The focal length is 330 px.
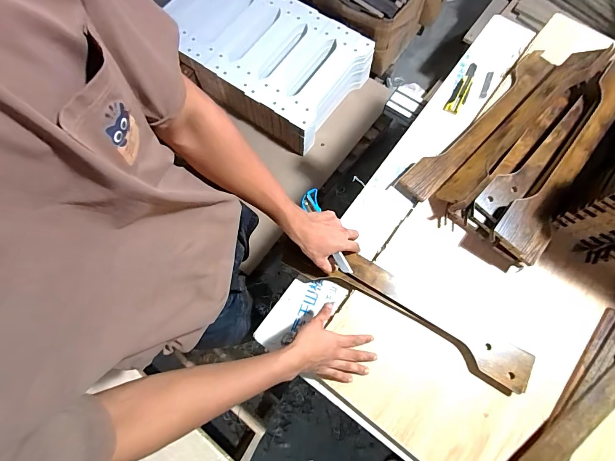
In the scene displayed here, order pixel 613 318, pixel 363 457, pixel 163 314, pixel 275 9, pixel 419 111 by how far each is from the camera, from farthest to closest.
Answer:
pixel 275 9 > pixel 363 457 > pixel 419 111 > pixel 613 318 > pixel 163 314

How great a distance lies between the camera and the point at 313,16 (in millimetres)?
1515

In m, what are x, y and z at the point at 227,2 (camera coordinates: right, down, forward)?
(-0.377, -1.080, 1.580)

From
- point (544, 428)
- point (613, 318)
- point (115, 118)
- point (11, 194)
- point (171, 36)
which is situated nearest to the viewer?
point (11, 194)

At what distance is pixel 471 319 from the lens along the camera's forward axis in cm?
70.2

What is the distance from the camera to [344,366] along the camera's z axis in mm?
651

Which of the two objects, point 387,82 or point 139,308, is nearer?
point 139,308

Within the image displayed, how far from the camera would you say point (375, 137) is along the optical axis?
1.553 meters

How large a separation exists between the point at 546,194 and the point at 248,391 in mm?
717

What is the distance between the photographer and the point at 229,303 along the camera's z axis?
0.646 metres

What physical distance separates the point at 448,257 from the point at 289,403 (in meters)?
0.943

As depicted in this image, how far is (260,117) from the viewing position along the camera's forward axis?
1.442 metres

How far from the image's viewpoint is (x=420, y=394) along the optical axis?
0.696 metres

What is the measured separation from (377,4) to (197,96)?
1.335m

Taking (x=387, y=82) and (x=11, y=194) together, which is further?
(x=387, y=82)

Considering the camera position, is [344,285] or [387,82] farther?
[387,82]

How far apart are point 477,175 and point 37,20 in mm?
762

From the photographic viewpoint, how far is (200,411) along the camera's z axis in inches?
17.84

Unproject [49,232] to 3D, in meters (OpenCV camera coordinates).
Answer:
(-0.206, 0.002, 0.266)

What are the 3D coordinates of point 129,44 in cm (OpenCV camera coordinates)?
(-17.4, -18.2, 32.7)

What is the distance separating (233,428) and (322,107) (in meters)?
1.379

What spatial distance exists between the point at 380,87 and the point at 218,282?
1415 mm

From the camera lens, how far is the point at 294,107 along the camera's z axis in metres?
1.374
